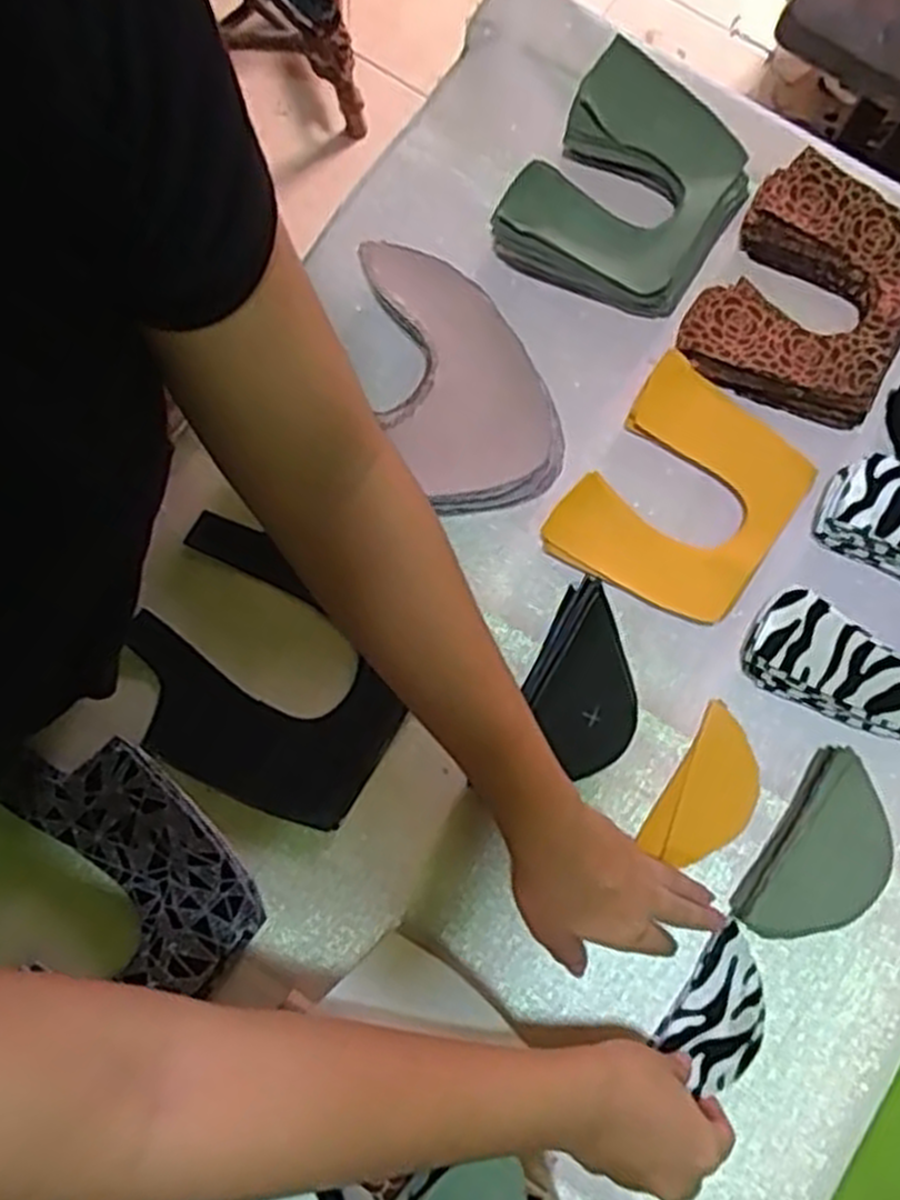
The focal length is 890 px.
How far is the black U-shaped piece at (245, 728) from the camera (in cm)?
56.5
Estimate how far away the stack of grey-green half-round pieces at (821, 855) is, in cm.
53.0
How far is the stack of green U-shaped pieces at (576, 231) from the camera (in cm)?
61.5
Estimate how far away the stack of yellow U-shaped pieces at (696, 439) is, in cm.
57.9
